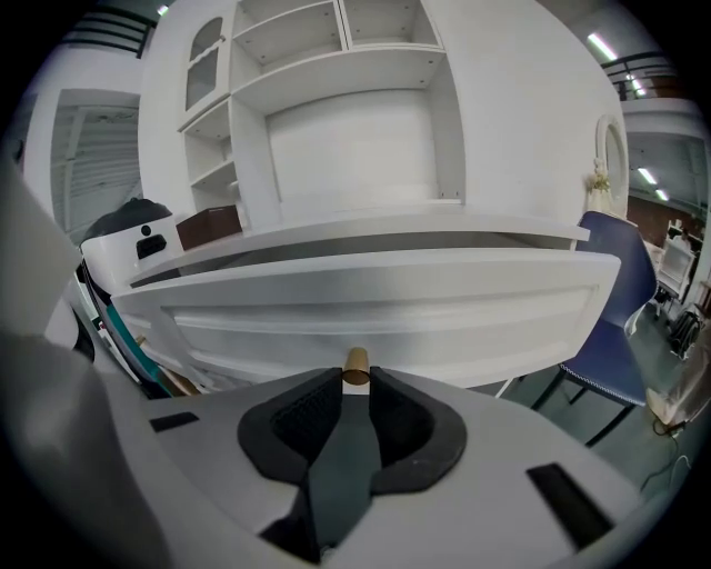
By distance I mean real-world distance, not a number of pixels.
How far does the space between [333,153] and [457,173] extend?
465mm

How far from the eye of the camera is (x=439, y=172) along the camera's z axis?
0.532m

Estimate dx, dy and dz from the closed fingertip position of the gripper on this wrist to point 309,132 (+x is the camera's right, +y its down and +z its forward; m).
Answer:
(-0.181, -0.676, 0.421)

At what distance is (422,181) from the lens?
1.905 feet

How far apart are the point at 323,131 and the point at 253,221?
17.96 inches

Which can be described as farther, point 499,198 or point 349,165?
point 349,165

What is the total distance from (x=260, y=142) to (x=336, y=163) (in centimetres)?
32.1

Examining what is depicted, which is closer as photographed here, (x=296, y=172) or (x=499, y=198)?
(x=499, y=198)

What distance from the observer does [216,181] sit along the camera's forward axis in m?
0.503

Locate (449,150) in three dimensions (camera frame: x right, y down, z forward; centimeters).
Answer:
(30.6, -44.1, 41.5)

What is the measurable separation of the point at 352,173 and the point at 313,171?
16.3 cm

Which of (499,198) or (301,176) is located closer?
(499,198)

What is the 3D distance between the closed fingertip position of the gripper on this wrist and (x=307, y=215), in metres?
0.712

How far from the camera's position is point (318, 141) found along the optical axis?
1.790 feet

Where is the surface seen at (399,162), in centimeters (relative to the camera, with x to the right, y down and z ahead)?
(17.1, -48.2, 55.9)

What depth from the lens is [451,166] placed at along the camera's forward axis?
43.0cm

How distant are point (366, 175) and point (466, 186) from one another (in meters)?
0.378

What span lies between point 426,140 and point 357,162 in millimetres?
290

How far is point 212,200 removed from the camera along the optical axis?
1.786ft

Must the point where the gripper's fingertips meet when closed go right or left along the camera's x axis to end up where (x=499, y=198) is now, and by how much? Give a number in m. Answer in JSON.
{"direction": "right", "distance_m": 0.455}

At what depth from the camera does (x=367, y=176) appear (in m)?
0.596

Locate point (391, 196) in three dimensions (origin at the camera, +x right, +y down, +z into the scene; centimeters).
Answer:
(14.5, -36.2, 62.1)

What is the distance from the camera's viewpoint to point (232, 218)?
1.505 feet

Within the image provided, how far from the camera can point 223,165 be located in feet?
1.295
